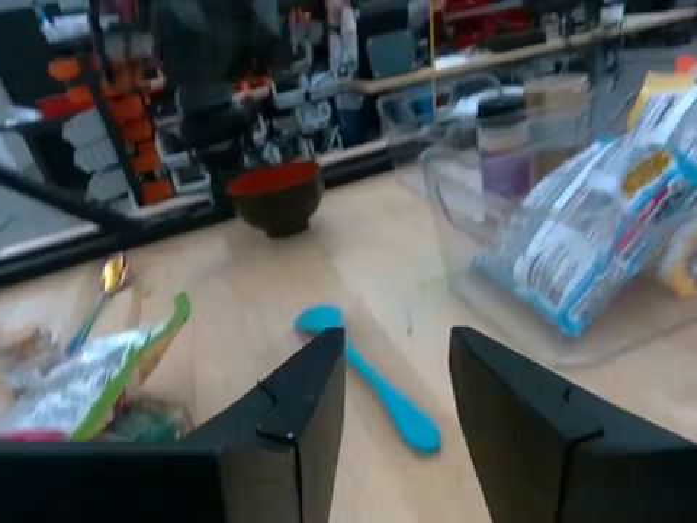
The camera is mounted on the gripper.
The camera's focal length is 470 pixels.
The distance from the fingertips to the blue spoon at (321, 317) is 26 centimetres.
